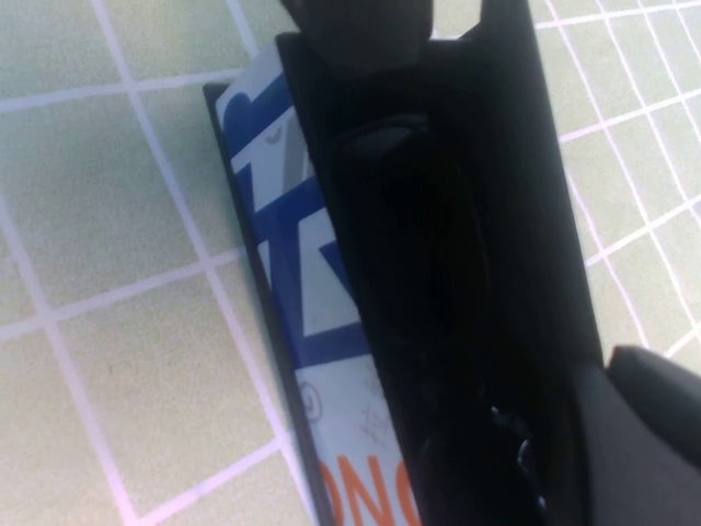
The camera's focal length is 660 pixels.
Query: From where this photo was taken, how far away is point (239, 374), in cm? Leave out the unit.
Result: 16.1
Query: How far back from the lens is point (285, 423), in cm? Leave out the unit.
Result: 16.5
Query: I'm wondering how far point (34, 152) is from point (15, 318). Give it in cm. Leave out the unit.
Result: 3.8
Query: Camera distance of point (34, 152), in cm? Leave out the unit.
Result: 14.8
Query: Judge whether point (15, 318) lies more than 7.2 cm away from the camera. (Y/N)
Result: Y.
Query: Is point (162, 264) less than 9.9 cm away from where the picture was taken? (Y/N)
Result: N.
